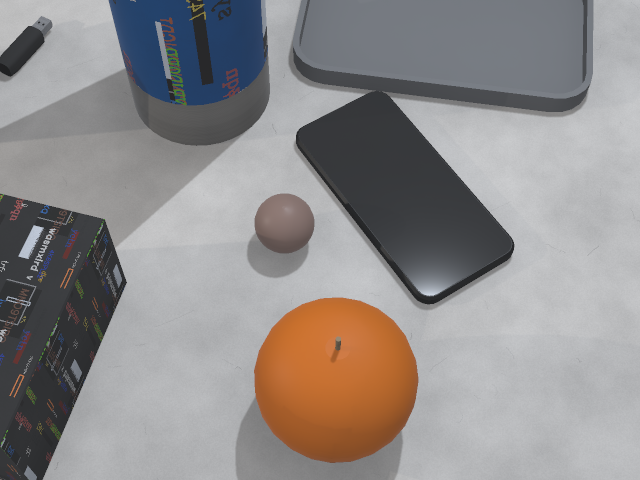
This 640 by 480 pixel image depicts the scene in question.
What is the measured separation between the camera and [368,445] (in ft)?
1.49

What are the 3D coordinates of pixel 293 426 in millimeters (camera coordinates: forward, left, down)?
(450, 12, 87)

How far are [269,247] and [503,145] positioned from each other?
0.547 ft

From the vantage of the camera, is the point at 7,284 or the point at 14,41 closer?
the point at 7,284

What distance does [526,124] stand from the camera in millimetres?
609

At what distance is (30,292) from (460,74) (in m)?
0.31

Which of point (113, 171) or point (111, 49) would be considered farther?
point (111, 49)

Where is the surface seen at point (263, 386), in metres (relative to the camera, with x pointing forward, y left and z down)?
(0.460, 0.027, 0.070)

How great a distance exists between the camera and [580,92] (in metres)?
0.60

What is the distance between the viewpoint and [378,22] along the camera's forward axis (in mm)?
648

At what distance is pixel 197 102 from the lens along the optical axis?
22.12 inches

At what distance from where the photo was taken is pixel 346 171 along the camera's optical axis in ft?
1.90

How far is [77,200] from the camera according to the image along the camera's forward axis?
577 millimetres

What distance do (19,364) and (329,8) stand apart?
0.33 m

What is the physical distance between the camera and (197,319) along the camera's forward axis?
1.764 feet

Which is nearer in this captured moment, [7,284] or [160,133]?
[7,284]

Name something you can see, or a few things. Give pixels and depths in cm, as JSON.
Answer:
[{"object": "ball", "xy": [284, 223], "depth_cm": 53.3}]

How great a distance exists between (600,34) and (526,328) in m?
0.23
